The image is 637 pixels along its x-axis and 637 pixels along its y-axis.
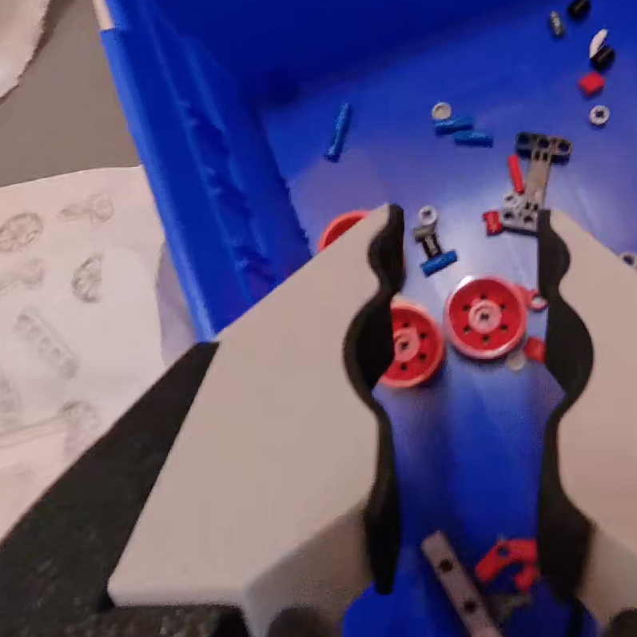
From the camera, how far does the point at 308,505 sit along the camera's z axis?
0.07m

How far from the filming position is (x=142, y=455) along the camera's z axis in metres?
0.09

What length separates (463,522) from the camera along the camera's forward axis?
23.9cm

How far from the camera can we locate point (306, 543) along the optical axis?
7.1 centimetres

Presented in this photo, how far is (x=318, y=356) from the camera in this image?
3.77 inches

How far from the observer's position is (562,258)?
11.0 centimetres

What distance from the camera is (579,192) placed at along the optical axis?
0.24 metres
